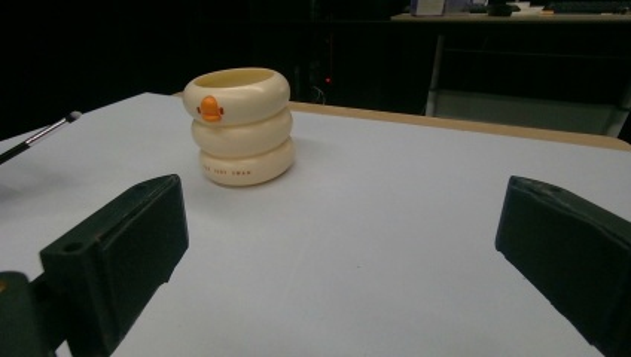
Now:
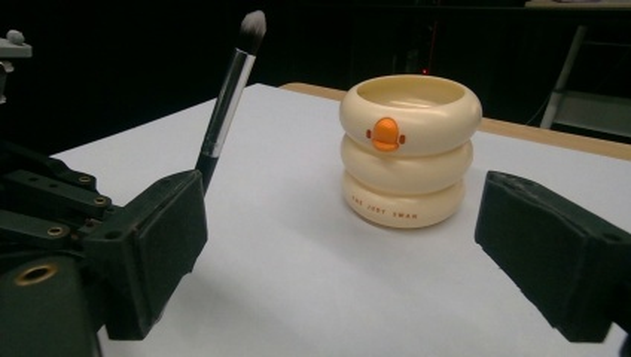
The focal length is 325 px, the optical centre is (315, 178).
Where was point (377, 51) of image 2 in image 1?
[278, 62]
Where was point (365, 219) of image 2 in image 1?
[220, 184]
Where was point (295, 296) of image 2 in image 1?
hidden
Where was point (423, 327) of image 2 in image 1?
[246, 244]
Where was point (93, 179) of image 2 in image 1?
moved
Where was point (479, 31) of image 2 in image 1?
[366, 42]
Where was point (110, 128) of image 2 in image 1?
out of view
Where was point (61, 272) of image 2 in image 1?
on the gripper
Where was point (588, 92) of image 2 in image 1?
[455, 89]
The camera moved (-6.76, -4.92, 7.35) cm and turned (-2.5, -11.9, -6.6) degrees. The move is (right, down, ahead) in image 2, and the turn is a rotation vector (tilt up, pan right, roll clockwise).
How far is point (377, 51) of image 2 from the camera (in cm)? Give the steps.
Same point in image 1: (278, 62)
Lens distortion: small
With the camera's turn undone = (278, 62) rotated by (2.5, 11.9, 6.6) degrees = (360, 46)
Shift in x = 360 - 377 = -17 px
Pixels from centre = 360 - 315 = 45 px
Depth = (focal length * move right - pixels from centre * move ahead) / shift = (325 * (-6.76) - 45 * 7.35) / (-17) = (-2197 - 330.75) / (-17) = -2527.75 / (-17) = 148.7 cm
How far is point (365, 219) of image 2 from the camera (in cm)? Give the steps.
Same point in image 1: (220, 184)
Lens distortion: small
With the camera's turn undone = (220, 184) rotated by (2.5, 11.9, 6.6) degrees = (291, 163)
Shift in x = 291 - 365 = -74 px
Pixels from centre = 291 - 315 = -24 px
Depth = (focal length * move right - pixels from centre * move ahead) / shift = (325 * (-6.76) - (-24) * 7.35) / (-74) = (-2197 - (-176.4)) / (-74) = -2020.6 / (-74) = 27.3 cm
